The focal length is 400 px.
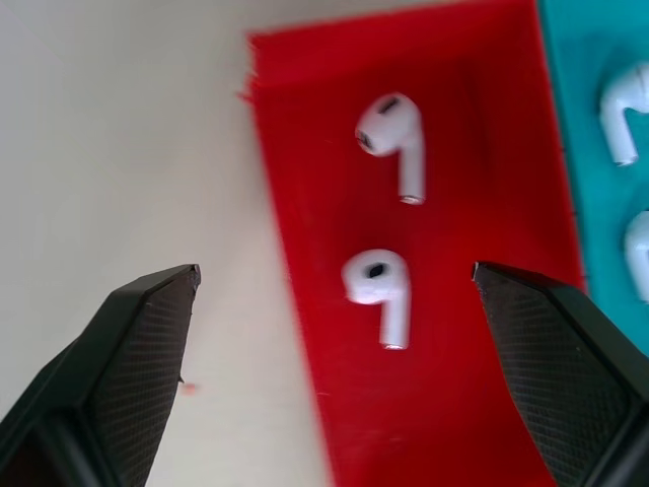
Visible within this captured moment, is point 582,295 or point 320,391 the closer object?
point 582,295

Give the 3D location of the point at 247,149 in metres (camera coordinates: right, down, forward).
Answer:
(-0.026, -0.034, 0.146)

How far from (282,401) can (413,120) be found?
11.0cm

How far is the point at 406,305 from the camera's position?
0.478 feet

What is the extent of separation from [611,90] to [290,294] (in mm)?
140

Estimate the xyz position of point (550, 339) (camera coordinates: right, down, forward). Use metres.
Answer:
(0.042, 0.017, 0.071)

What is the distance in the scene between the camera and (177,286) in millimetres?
86

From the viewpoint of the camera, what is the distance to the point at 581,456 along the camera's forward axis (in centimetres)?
6.4

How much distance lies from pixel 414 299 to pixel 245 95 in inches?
3.84

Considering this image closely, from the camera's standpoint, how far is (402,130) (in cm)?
14.3

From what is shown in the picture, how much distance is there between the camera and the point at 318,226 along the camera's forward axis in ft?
0.497

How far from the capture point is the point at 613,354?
0.197 feet

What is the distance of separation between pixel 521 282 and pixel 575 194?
0.095m

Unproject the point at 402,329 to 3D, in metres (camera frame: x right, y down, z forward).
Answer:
(0.030, 0.031, 0.143)

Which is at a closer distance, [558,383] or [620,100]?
[558,383]

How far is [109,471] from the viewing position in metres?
0.061

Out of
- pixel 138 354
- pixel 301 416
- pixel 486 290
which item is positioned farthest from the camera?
pixel 301 416

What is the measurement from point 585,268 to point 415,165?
7.6 centimetres

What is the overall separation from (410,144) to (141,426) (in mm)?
123

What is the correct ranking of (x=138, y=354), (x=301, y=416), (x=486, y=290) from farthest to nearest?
1. (x=301, y=416)
2. (x=486, y=290)
3. (x=138, y=354)

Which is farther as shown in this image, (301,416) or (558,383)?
(301,416)

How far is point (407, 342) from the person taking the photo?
0.479 feet

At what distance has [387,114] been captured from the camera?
141mm
